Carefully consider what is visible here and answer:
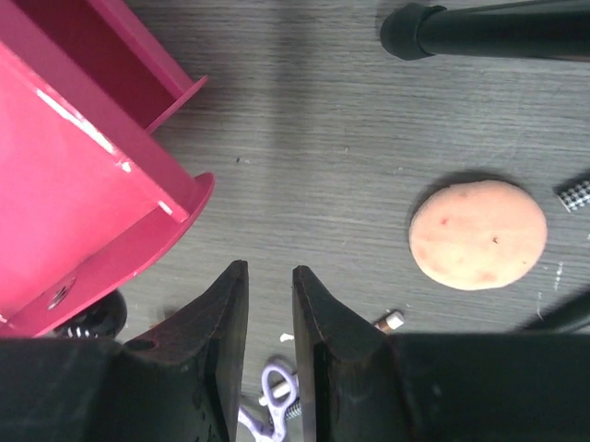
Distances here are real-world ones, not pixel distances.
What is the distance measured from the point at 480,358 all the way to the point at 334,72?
0.518ft

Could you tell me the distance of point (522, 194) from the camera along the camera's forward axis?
177mm

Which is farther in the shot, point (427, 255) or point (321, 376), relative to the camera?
point (427, 255)

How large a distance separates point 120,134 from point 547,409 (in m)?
0.107

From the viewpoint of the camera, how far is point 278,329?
0.253 m

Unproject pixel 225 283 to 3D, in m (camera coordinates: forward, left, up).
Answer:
(0.118, 0.021, -0.019)

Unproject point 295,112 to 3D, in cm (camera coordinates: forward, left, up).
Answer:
(18.4, 0.0, 5.0)

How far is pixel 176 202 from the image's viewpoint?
11.3 centimetres

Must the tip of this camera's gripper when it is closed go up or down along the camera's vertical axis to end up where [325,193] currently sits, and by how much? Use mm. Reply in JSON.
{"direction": "up", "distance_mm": 33}

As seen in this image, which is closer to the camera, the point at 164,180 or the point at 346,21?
the point at 164,180

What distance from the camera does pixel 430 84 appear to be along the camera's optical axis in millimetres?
169

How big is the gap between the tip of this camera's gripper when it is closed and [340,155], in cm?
7.3

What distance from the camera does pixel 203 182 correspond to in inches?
5.10

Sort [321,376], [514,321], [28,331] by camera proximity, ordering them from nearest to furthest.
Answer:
1. [321,376]
2. [28,331]
3. [514,321]

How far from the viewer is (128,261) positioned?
0.402 feet

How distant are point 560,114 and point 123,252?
17.8 cm

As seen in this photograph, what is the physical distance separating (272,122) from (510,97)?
0.331 ft

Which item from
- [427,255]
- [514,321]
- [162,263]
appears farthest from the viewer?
[162,263]

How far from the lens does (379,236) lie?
0.682 feet

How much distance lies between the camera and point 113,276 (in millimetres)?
125

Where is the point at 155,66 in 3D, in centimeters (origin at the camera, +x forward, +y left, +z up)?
(14.5, 5.2, 5.7)

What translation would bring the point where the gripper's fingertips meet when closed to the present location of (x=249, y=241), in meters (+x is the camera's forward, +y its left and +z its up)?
(0.075, 0.016, 0.008)

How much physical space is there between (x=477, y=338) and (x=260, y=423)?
288 mm

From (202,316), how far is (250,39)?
129 mm

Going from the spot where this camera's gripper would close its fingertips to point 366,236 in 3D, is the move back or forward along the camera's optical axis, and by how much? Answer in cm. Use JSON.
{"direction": "forward", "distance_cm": 6.0}

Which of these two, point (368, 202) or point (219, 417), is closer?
point (219, 417)

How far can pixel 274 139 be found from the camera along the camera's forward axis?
0.629 feet
